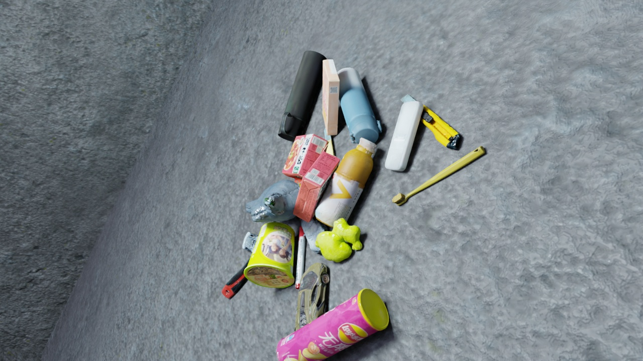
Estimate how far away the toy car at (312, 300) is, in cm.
92.0
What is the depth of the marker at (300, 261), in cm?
102.1
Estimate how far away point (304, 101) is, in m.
1.197
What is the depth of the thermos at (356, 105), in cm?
101.9
